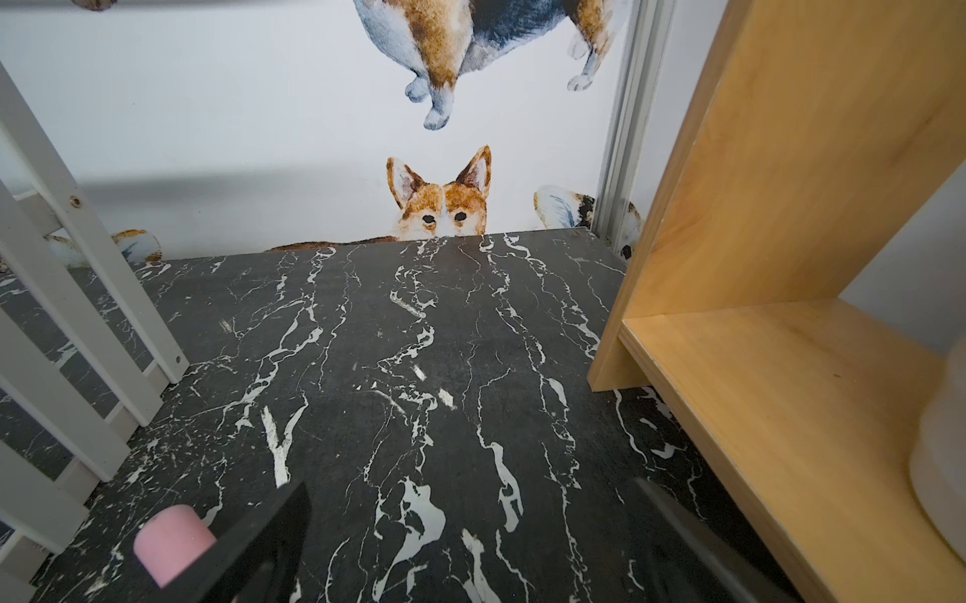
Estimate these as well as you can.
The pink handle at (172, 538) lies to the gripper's left.
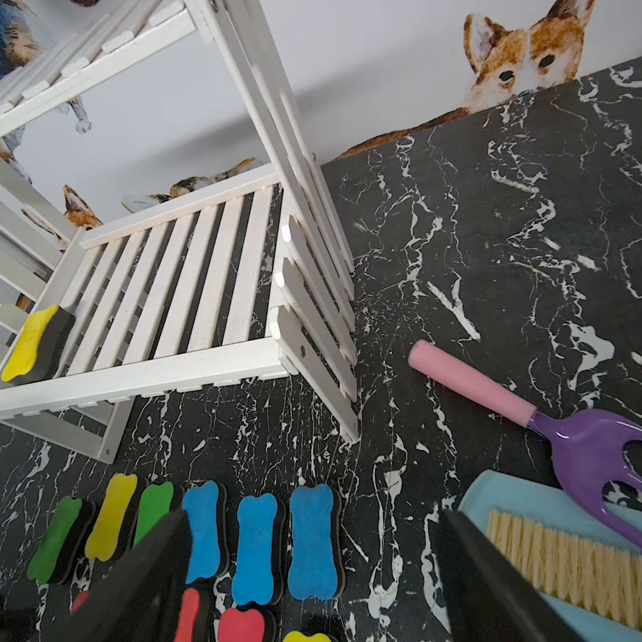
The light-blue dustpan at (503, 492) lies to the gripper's right.
